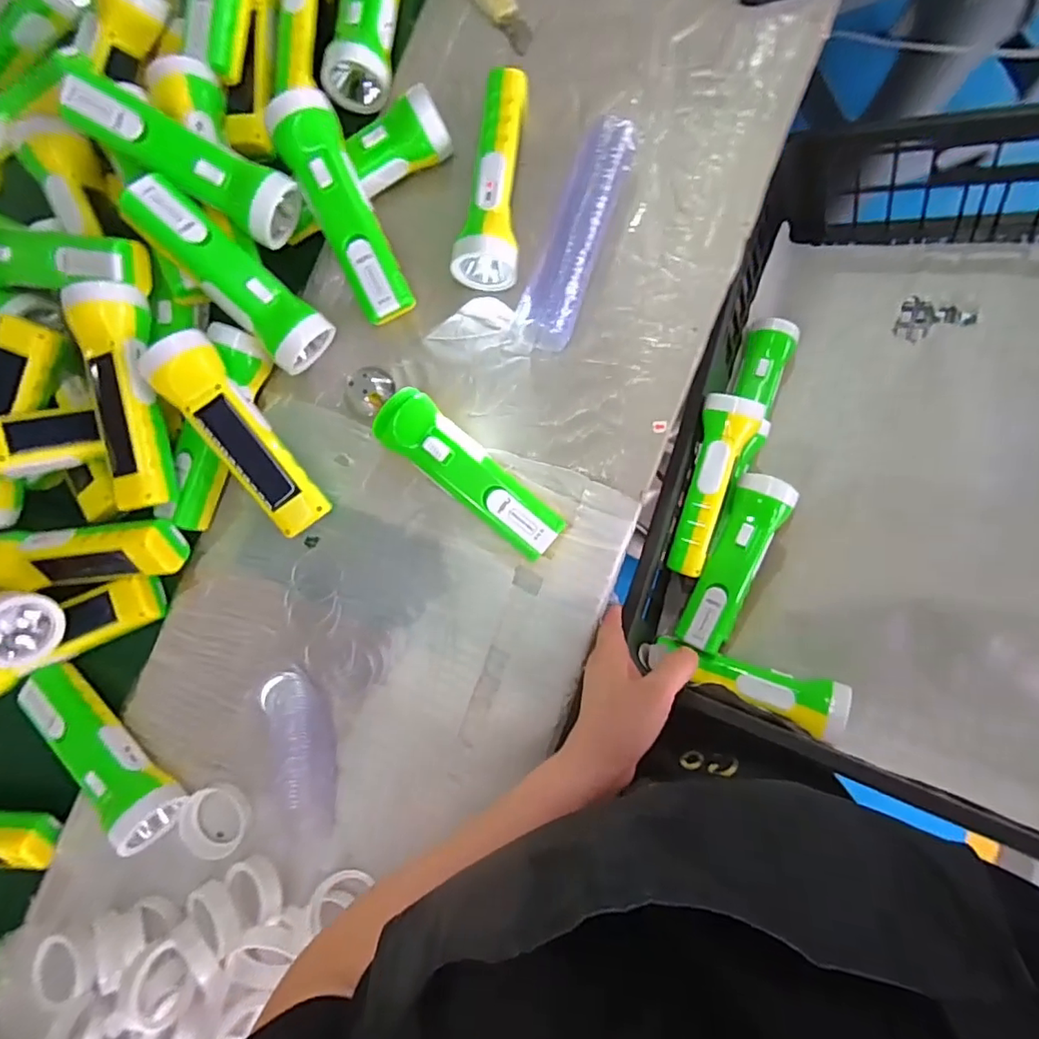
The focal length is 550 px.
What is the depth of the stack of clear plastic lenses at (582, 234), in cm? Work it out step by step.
Opposite edges: (616, 115), (534, 349)
Physical size ≈ 19.4 cm
Apparent size = √((616 − 534)² + (349 − 115)²) = 248 px
Distance = focal length × physical size / apparent size = 550 × 19.4 / 248 = 43.0 cm
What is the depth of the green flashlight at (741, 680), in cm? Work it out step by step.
Opposite edges: (639, 654), (848, 717)
Physical size ≈ 20.2 cm
Apparent size = √((848 − 639)² + (717 − 654)²) = 218 px
Distance = focal length × physical size / apparent size = 550 × 20.2 / 218 = 51.0 cm
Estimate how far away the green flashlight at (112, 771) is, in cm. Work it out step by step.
Opposite edges: (34, 671), (159, 838)
Physical size ≈ 16.5 cm
Apparent size = √((159 − 34)² + (838 − 671)²) = 209 px
Distance = focal length × physical size / apparent size = 550 × 16.5 / 209 = 43.4 cm
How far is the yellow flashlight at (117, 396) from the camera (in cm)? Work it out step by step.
Opposite edges: (98, 281), (159, 506)
Physical size ≈ 17.9 cm
Apparent size = √((159 − 98)² + (506 − 281)²) = 233 px
Distance = focal length × physical size / apparent size = 550 × 17.9 / 233 = 42.3 cm
